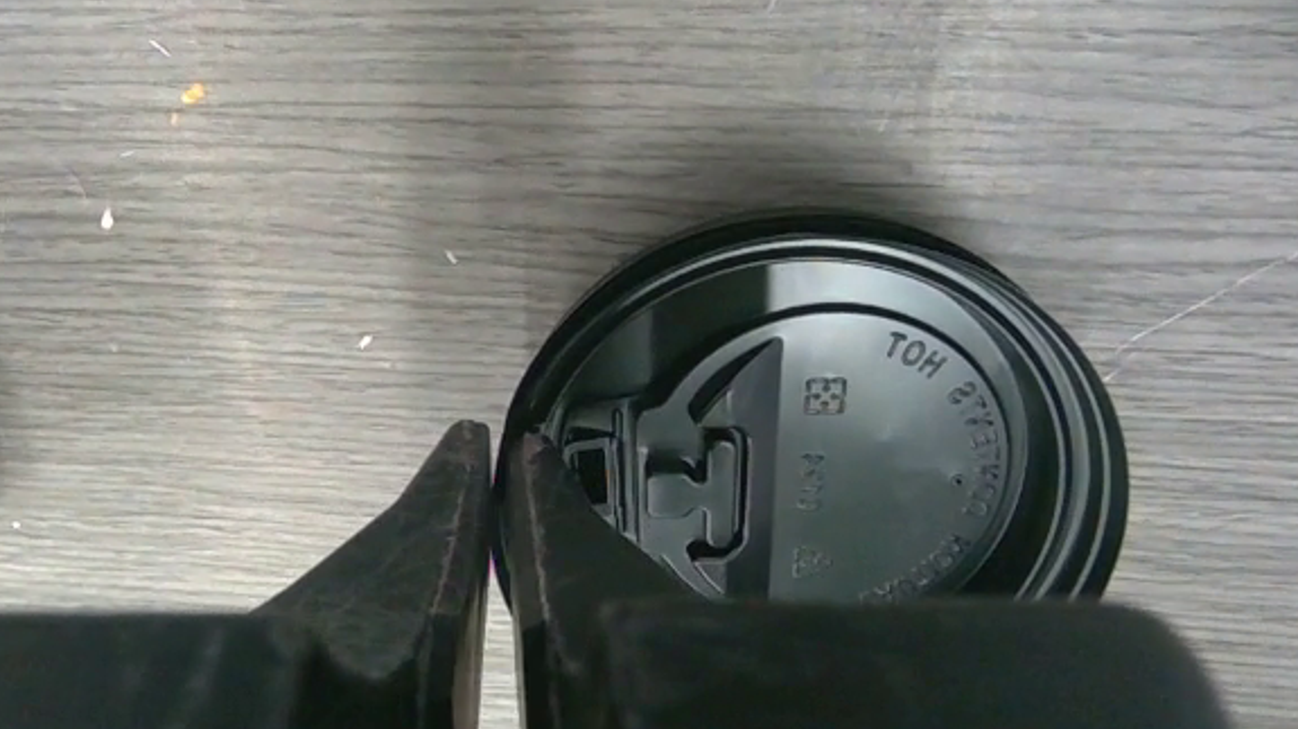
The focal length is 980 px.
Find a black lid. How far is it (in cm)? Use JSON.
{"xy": [825, 409], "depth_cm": 14.8}
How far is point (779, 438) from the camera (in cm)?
15.1
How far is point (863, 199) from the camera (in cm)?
15.4
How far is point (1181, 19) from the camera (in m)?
0.137
